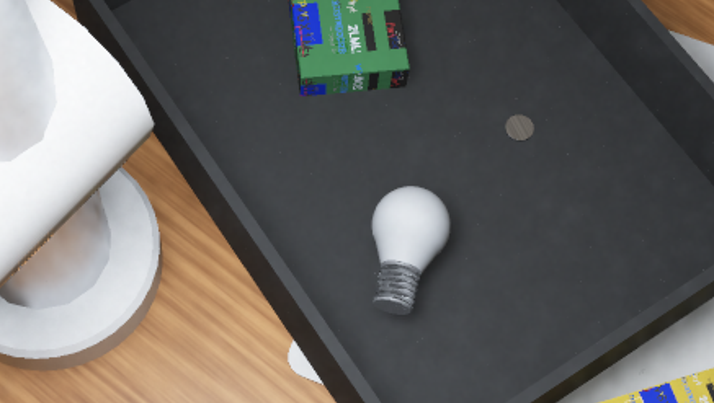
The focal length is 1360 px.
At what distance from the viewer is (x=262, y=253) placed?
0.807 meters

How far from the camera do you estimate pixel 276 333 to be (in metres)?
0.866

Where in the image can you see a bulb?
(407, 243)

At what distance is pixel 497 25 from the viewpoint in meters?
0.959

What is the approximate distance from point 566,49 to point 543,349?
0.219 m

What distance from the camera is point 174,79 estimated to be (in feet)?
3.045

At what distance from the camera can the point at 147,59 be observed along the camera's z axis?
0.933 metres

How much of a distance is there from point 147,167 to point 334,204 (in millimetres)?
128

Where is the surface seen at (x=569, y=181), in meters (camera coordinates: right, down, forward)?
(0.141, -0.013, 0.915)

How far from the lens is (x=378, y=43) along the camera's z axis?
3.005 ft

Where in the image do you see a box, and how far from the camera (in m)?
(347, 31), 0.918 m

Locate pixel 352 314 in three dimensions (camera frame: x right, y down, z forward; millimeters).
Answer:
(-3, 72, 870)

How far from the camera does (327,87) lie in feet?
3.019

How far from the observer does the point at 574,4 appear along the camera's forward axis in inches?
37.43
